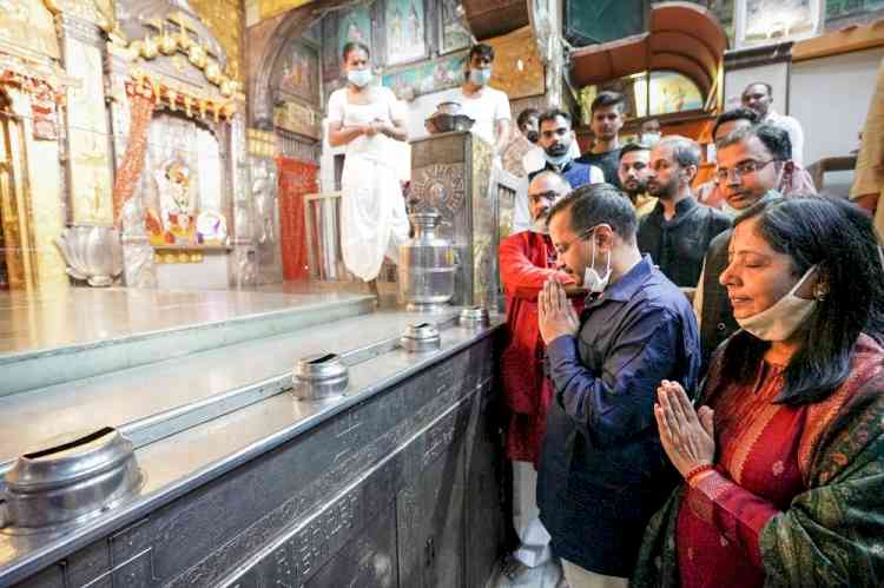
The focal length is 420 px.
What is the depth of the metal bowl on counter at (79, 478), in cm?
68.5
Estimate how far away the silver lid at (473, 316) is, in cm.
252.3
